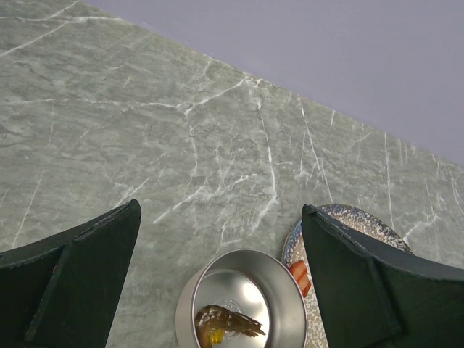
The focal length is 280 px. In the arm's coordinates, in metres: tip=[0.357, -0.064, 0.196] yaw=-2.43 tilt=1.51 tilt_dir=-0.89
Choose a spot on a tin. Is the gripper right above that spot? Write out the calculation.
Tin: pixel (242, 304)
Going straight down, the gripper lands at: (148, 287)
Offset right in the image ≈ 0.101 m
Offset up in the image ≈ -0.007 m
Image right, in the arm's axes = (cos(yaw), sin(yaw)) = (cos(-2.43), sin(-2.43)) = (-0.757, -0.653)
Image up, in the arm's axes = (-sin(yaw), cos(yaw)) = (0.653, -0.757)
Move = offset right × image right + offset up × image up = 0.101 × (-0.757, -0.653) + (-0.007) × (0.653, -0.757) = (-0.081, -0.061) m
Target = tip + move = (0.357, -0.064) + (-0.081, -0.061) = (0.276, -0.125) m
Length of the move = √((-0.081)² + (-0.061)²) = 0.101 m
Lined up (within 0.02 m)? 0.101 ≥ 0.02, so no
